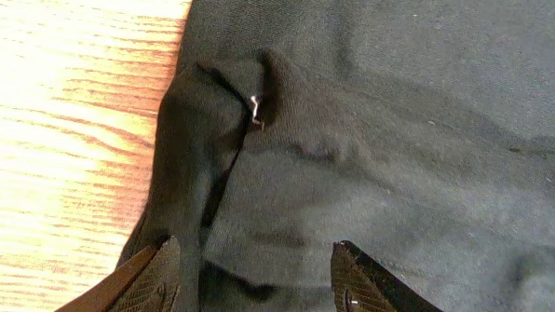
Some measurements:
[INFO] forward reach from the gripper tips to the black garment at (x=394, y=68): 0.07 m
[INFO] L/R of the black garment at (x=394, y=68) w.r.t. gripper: Right
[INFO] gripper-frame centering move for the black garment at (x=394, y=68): 0.06 m right, 0.04 m up
